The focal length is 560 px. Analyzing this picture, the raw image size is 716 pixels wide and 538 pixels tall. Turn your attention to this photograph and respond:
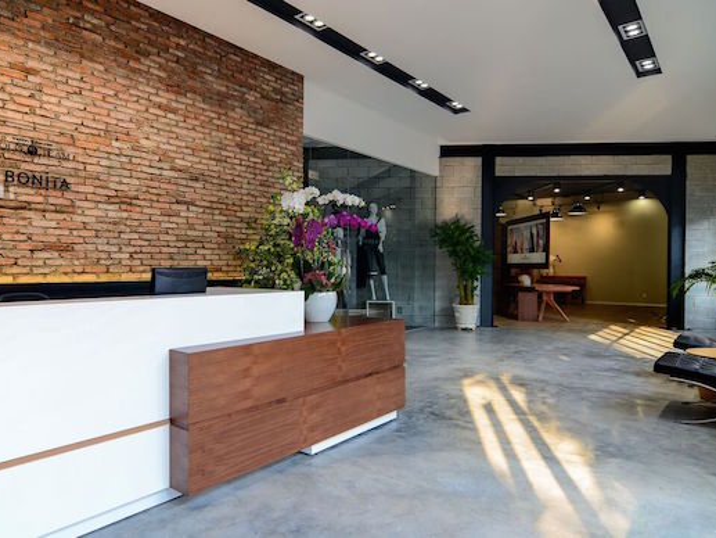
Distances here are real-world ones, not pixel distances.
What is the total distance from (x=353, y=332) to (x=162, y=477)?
1.57m

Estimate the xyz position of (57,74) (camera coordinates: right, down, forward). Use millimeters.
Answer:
(-2702, -1750, 4941)

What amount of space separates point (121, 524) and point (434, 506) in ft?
5.14

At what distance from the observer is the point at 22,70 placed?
471 cm

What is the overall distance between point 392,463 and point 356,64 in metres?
5.15

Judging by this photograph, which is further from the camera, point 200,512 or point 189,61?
point 189,61

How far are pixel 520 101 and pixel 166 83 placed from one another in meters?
5.24

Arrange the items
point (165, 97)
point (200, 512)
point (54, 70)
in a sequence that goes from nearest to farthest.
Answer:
point (200, 512)
point (54, 70)
point (165, 97)

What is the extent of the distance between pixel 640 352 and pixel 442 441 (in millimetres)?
5475

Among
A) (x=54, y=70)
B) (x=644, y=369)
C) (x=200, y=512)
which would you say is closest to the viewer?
(x=200, y=512)

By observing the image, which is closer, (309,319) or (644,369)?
(309,319)

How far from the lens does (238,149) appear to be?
22.3ft

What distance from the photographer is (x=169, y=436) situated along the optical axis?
291cm

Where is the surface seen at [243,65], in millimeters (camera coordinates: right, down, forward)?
(-1399, -2463, 6790)

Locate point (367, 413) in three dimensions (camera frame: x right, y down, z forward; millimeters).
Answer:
(67, 1046, 4092)

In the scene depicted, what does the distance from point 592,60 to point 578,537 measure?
6003 millimetres

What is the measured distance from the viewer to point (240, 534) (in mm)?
2605

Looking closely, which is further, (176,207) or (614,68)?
(614,68)

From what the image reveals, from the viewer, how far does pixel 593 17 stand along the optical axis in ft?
19.1

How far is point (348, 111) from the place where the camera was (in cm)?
860

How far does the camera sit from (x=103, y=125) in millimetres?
5310

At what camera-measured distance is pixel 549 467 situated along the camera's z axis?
11.7ft

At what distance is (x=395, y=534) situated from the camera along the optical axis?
8.71 feet
